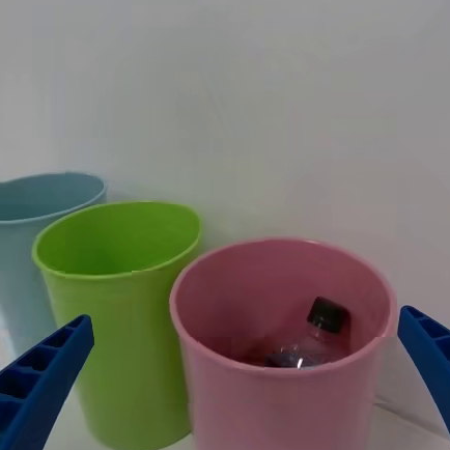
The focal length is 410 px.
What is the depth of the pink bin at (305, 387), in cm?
29.0
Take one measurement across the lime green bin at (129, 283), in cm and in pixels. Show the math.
Physical size ≈ 25.9 cm
Opposite edges: (117, 203), (117, 448)
Size in the image = 448 − 203 = 245 px
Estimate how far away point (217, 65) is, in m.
0.425
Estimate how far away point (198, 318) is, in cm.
34.3
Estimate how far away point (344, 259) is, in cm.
34.8
